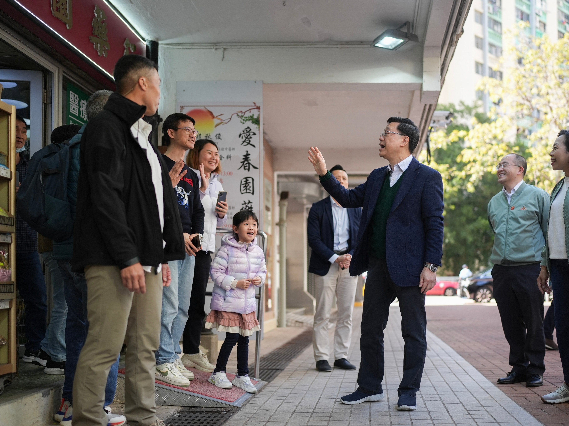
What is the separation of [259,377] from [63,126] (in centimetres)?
292

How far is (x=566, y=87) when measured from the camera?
70.0 feet

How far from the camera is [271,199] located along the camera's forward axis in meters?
13.5

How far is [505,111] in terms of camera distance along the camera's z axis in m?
23.1

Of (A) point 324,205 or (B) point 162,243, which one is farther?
(A) point 324,205

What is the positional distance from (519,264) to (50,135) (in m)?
4.69

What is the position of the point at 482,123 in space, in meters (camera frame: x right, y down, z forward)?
(12.86, -5.84, 38.12)

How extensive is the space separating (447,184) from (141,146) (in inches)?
1222

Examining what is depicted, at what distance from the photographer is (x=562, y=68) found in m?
22.0

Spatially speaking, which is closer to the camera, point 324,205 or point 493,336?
point 324,205

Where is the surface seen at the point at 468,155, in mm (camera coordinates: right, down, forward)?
(7240, -2280, 23018)

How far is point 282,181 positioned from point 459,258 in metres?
28.7

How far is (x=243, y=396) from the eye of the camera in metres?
4.67

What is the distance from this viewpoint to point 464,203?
4004cm

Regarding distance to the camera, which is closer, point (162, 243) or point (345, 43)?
point (162, 243)

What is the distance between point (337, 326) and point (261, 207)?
1.84 meters

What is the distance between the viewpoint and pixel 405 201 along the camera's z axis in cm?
429

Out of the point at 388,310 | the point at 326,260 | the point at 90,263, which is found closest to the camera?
the point at 90,263

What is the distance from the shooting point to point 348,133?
1213 cm

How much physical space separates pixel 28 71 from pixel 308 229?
11.0 ft

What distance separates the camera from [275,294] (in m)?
13.9

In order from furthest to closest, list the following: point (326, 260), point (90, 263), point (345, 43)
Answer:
point (345, 43), point (326, 260), point (90, 263)

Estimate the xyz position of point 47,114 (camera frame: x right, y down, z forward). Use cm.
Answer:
(-237, -99, 596)
